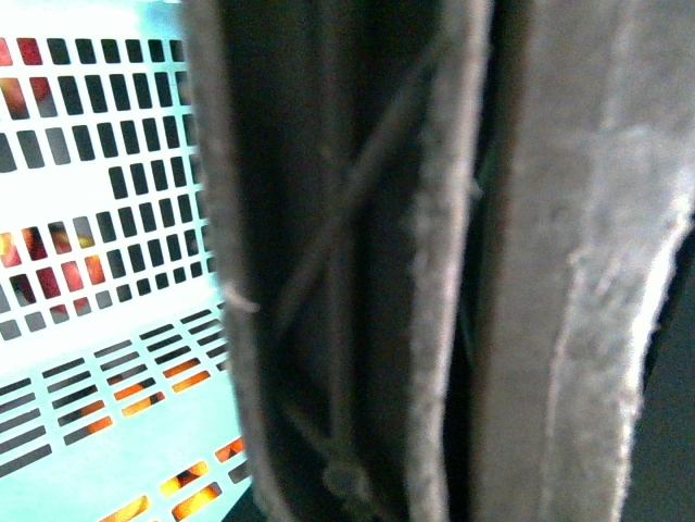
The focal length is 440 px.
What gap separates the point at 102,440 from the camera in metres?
0.22

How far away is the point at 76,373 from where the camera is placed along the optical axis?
0.862ft

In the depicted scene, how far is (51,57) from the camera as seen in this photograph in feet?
0.73

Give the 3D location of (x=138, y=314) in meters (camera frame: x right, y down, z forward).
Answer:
(-0.144, 0.033, 0.297)

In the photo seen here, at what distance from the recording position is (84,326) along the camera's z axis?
278 millimetres

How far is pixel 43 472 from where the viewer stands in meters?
0.20

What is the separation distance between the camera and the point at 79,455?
0.694 feet

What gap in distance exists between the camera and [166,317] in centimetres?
30.9

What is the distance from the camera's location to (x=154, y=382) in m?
0.26

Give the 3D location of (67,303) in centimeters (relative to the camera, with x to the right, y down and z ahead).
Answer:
(-17.3, 2.3, 26.7)

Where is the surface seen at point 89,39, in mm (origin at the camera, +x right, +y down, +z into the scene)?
(-138, -122, 230)

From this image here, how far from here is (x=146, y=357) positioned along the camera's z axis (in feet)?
0.90
